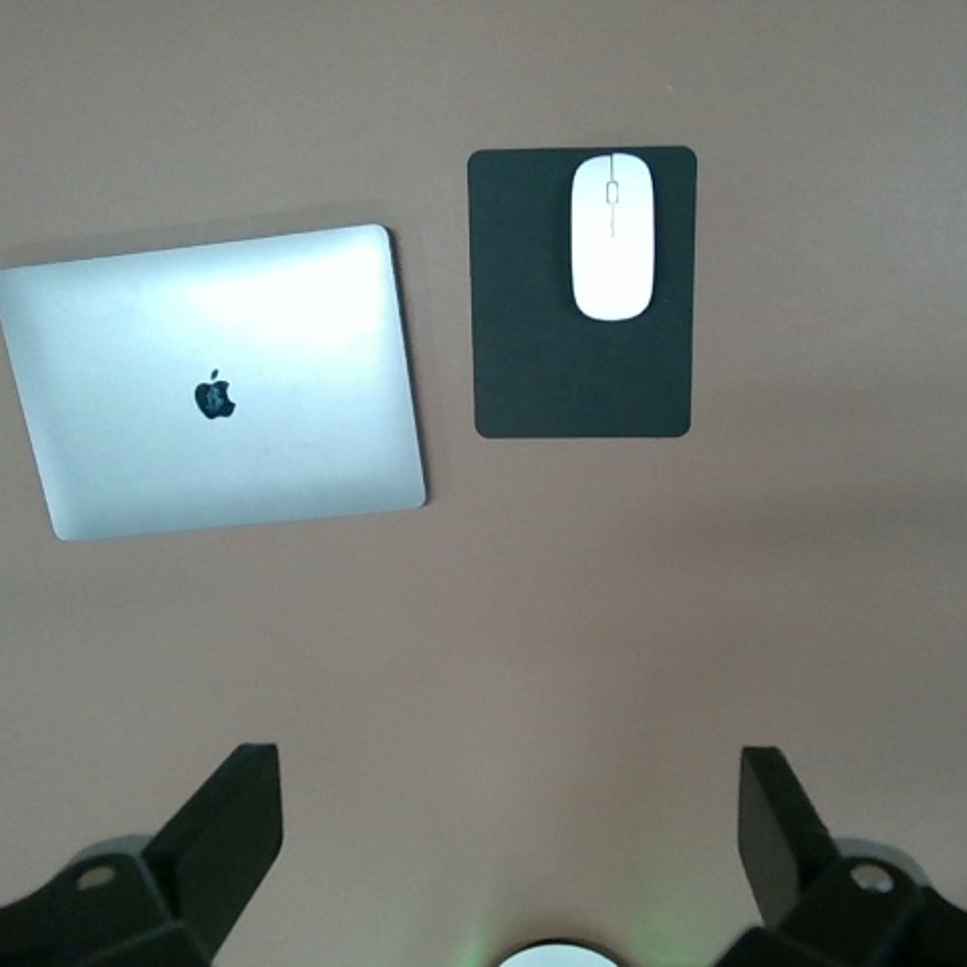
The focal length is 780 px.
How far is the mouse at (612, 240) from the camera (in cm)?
53.4
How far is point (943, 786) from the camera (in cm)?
65.8
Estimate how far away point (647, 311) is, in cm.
58.0
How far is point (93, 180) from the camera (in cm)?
57.1
